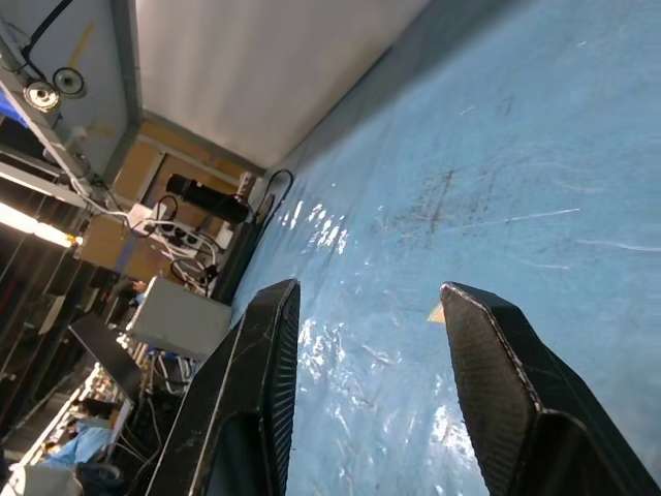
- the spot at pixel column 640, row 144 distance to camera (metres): 0.19
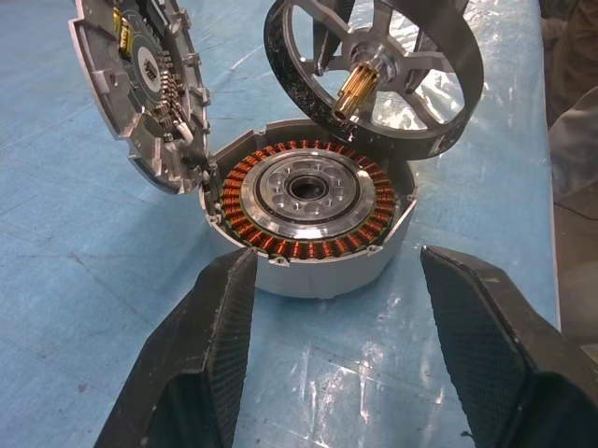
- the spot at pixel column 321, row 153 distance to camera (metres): 0.18
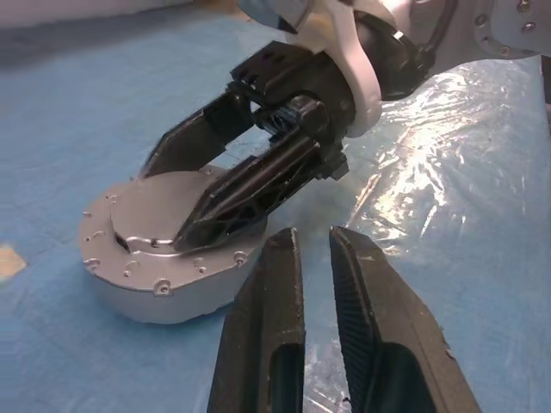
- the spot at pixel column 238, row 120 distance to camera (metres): 0.19
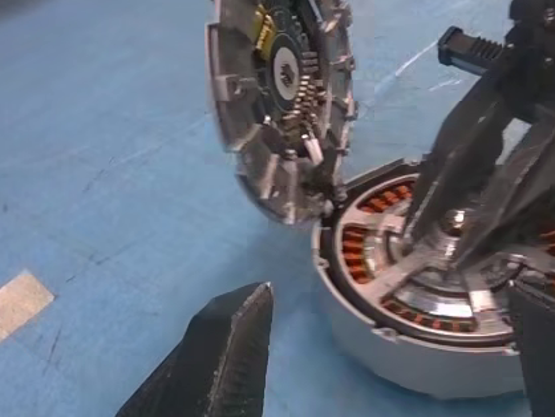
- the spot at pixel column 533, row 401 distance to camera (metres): 0.09
